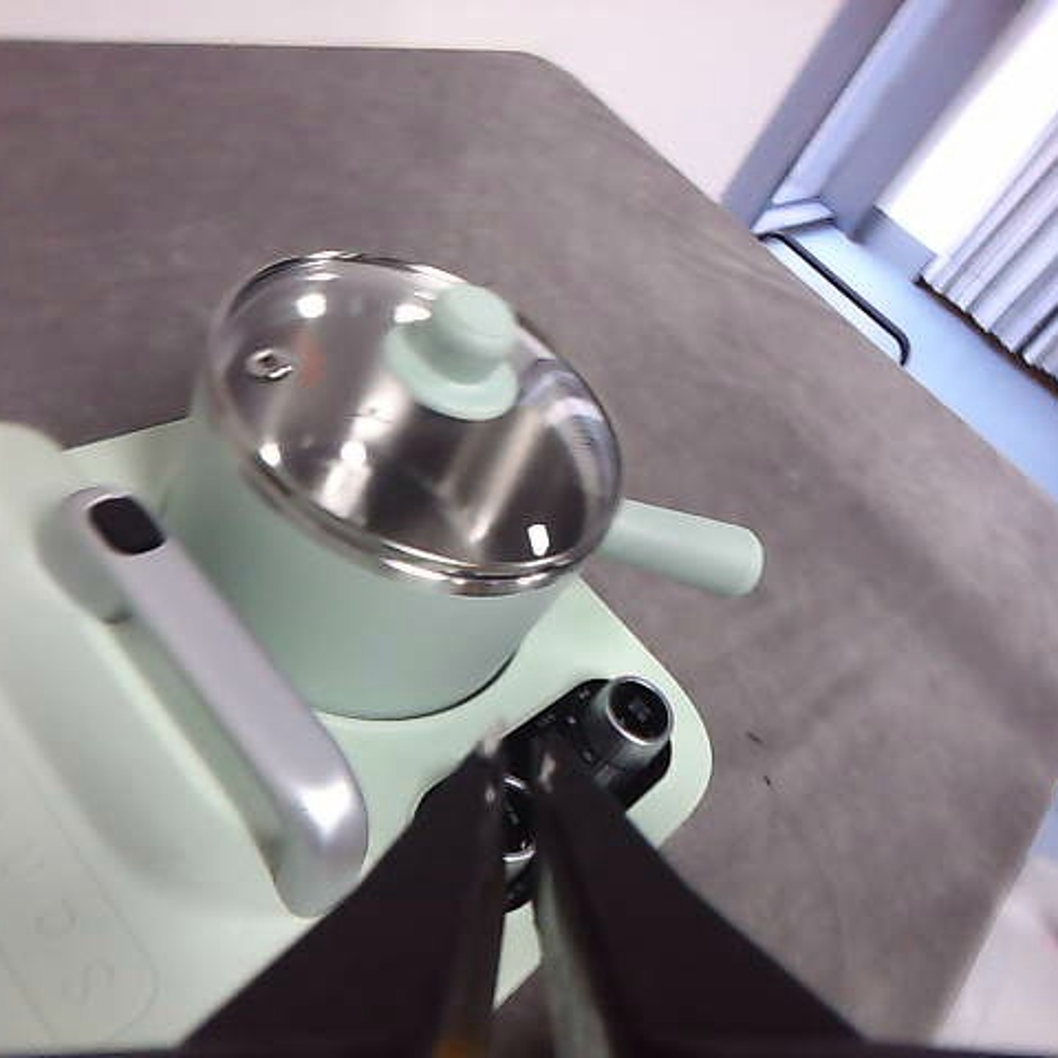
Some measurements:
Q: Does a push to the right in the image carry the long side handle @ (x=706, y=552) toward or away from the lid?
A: Away from
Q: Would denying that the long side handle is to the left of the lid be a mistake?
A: No
